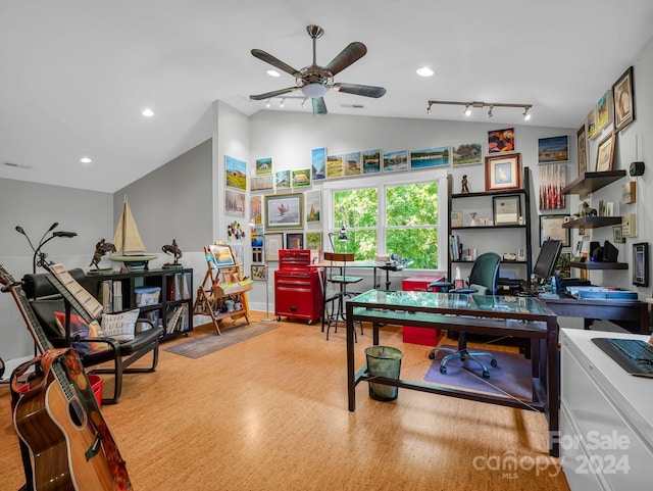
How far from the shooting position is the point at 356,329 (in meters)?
4.77

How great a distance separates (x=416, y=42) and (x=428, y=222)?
103 inches

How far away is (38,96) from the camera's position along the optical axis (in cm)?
416

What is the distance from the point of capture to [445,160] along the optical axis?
4699mm

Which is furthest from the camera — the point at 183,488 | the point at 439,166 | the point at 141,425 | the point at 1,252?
the point at 1,252

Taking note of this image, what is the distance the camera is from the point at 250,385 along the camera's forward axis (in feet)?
9.39

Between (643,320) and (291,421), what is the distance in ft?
8.48

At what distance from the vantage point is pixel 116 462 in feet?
4.57

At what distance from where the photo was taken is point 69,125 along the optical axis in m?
4.85

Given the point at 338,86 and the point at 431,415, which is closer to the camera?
the point at 431,415

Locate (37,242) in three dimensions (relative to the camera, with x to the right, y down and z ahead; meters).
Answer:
(-5.41, -0.06, 6.15)

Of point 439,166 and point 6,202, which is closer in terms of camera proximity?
point 439,166

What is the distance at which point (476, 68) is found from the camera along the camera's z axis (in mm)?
3014

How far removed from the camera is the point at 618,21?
211 cm

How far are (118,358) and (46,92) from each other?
12.1 ft

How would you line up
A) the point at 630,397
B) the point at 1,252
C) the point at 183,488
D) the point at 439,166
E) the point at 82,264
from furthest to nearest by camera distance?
the point at 1,252 > the point at 439,166 > the point at 82,264 > the point at 183,488 > the point at 630,397

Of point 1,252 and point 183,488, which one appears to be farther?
point 1,252

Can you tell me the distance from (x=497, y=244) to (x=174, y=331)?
174 inches

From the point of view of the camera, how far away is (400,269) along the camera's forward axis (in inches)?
178

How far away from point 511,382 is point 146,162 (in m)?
7.09

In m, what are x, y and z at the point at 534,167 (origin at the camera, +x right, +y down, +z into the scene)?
(2.65, -0.99, 4.20)

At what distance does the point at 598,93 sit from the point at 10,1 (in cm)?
529

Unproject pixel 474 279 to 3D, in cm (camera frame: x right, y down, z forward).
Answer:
(161, 36, 356)
